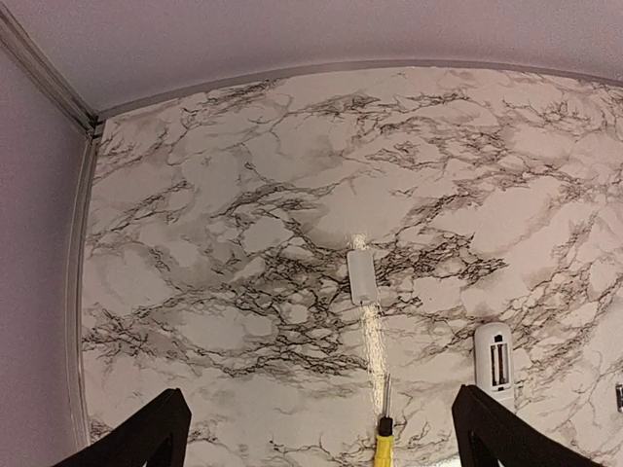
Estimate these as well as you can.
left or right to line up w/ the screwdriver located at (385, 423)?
right

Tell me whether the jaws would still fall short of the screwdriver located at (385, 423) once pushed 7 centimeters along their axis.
yes

